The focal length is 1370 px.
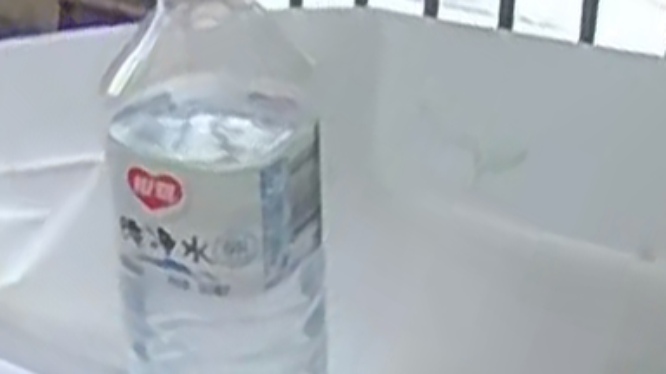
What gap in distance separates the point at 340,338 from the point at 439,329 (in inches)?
1.45

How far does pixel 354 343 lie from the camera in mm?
505

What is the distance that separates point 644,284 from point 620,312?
13 mm

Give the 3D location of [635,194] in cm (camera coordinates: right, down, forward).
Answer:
(10.9, 0.3, 50.4)

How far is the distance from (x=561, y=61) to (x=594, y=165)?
53 mm

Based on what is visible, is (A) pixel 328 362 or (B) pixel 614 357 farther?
(A) pixel 328 362

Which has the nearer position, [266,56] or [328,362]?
[266,56]

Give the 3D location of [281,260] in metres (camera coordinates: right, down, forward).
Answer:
(-0.016, 0.023, 0.420)

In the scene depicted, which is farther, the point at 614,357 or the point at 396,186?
the point at 396,186

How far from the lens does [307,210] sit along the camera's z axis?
42.7cm

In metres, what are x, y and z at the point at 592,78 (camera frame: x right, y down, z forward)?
(0.085, -0.035, 0.460)

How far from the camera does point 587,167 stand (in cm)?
50.5

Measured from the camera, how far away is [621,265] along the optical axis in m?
0.453

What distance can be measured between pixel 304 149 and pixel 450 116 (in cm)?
10.2

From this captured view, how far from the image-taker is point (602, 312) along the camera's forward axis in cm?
46.1

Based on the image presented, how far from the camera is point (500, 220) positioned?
491mm

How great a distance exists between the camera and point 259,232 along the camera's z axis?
1.341 feet

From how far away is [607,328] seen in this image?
0.460 m

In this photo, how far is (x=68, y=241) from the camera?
54.6 centimetres

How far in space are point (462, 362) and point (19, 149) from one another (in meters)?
0.223

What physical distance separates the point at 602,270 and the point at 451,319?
0.201ft
